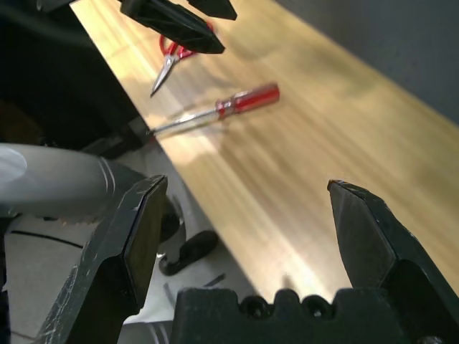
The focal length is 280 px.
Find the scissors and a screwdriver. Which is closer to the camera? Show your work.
Scissors: pixel (174, 53), depth ~ 44.8 cm
Screwdriver: pixel (242, 102), depth ~ 37.0 cm
Depths: 37.0 < 44.8
Closer: screwdriver
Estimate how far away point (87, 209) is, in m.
0.40
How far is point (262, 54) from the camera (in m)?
0.42
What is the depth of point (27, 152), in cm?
34.4
